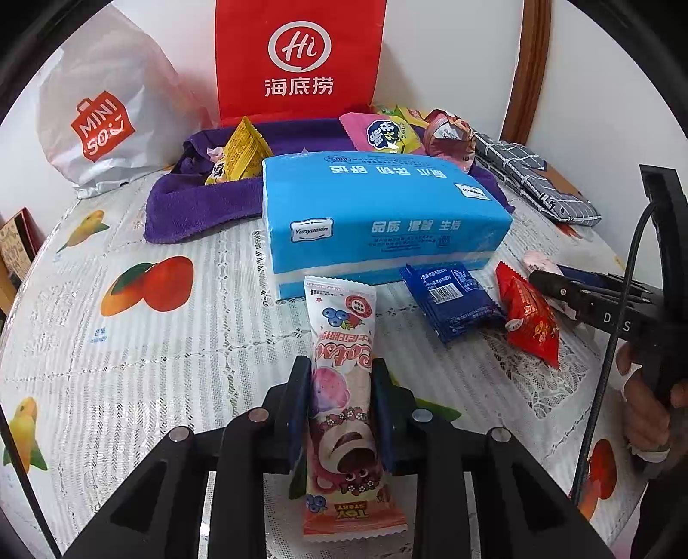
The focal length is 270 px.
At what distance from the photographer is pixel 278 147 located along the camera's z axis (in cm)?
30.5

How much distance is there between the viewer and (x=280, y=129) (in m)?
0.310

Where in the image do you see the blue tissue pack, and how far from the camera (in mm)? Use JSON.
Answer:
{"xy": [379, 210], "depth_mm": 122}

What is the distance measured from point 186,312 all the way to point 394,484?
14.5 centimetres

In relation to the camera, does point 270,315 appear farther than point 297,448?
Yes

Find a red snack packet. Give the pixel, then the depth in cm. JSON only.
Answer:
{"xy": [531, 315], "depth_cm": 12.5}

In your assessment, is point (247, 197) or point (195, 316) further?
point (247, 197)

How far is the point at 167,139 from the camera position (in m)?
0.251

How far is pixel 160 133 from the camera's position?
23.6 centimetres

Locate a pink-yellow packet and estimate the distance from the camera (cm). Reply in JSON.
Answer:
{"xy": [380, 132], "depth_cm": 22.7}

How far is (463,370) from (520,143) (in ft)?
2.354

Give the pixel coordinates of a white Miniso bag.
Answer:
(103, 116)

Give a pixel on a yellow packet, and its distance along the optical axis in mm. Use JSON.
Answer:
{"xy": [238, 154], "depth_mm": 193}

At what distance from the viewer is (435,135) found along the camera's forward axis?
0.714 ft

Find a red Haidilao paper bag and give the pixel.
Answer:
(297, 61)

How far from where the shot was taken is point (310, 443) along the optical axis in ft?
0.289

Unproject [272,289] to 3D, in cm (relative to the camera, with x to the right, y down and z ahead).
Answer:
(-4.1, -0.6, 15.8)

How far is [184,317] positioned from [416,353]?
0.450 ft

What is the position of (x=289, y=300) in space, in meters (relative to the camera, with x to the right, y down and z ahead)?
(-0.029, 0.001, 0.154)

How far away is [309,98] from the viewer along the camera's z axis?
291mm

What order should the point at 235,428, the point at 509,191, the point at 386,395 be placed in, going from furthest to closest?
1. the point at 509,191
2. the point at 386,395
3. the point at 235,428

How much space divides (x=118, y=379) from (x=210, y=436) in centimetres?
9.3

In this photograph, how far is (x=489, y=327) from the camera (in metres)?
0.151
